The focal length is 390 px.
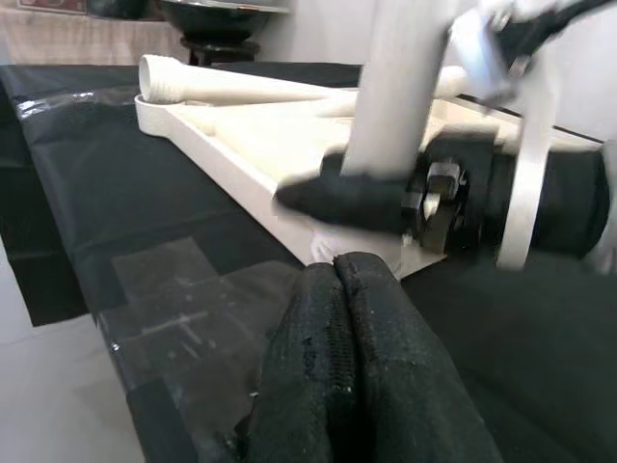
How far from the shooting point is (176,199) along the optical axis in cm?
32.5

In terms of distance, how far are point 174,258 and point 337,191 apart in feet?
0.427

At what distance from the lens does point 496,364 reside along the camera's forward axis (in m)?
0.224

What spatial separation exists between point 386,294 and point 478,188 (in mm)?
117

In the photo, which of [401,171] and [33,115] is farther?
[33,115]

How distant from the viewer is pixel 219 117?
416 mm

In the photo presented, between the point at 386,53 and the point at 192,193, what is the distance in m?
0.217

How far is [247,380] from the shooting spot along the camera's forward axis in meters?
0.192

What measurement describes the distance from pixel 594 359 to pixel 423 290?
10.7 centimetres

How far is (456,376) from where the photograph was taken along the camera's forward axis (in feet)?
0.206

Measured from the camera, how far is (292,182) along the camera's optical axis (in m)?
0.222

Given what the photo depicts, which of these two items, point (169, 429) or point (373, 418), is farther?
point (169, 429)

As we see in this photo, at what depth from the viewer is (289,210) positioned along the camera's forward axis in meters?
0.233

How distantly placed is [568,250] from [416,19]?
119 millimetres

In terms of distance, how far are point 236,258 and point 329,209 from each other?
99mm

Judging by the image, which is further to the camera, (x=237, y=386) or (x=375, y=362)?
(x=237, y=386)

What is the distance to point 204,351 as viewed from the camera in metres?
0.203

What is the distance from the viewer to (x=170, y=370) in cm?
19.0

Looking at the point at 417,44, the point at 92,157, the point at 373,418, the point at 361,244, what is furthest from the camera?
the point at 92,157

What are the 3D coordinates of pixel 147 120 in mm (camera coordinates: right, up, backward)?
(-177, 121, -413)

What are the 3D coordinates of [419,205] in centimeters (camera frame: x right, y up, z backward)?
(4.8, 1.3, -17.9)

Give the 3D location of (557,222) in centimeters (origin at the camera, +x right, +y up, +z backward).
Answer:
(10.2, 0.5, -16.5)

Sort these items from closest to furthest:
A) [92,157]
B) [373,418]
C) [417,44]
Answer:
[373,418] → [417,44] → [92,157]
